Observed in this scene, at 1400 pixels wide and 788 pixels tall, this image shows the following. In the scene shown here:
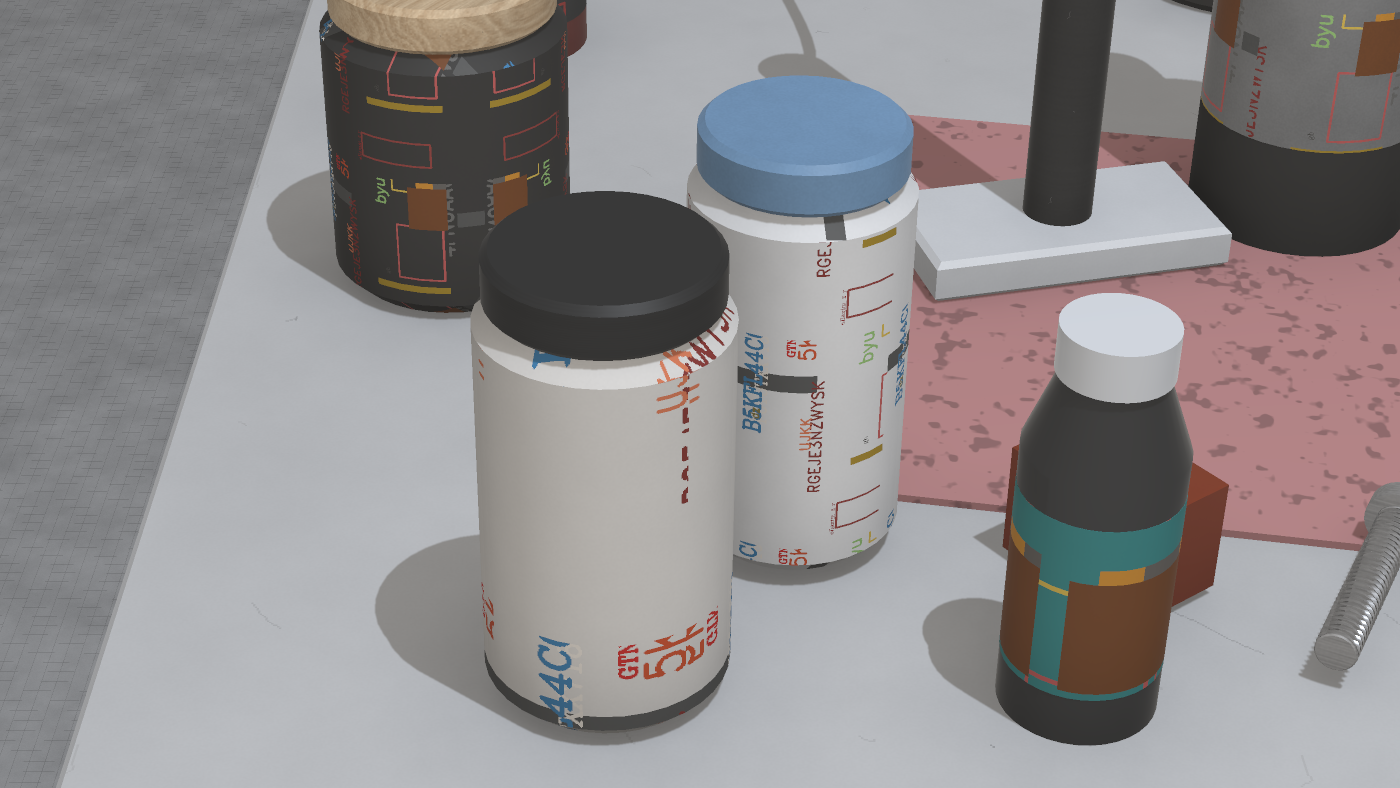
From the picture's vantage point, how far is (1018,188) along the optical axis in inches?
33.76

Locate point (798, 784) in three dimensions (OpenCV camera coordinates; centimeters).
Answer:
(2.5, 9.9, 62.2)

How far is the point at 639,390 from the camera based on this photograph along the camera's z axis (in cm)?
57.5

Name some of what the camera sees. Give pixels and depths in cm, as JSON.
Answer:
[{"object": "jar", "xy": [605, 458], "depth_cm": 58.4}]

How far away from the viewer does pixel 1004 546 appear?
70.3cm

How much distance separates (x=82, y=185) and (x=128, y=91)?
0.215 metres

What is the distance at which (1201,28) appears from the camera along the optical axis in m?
1.016

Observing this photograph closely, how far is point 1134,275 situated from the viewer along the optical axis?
83.7 cm

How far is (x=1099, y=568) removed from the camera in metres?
0.605

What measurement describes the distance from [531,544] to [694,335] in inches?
2.72

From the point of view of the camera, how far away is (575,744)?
0.633m

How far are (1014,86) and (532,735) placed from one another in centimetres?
42.6

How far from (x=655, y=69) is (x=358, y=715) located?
0.402m

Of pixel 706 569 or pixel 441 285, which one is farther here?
pixel 441 285

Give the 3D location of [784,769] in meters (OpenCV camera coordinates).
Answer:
(0.022, 0.096, 0.626)

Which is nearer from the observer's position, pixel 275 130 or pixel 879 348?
pixel 879 348

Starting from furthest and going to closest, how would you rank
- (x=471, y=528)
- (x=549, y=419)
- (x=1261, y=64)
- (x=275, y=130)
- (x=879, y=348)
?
(x=275, y=130)
(x=1261, y=64)
(x=471, y=528)
(x=879, y=348)
(x=549, y=419)

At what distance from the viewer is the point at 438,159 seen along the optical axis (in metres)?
0.778
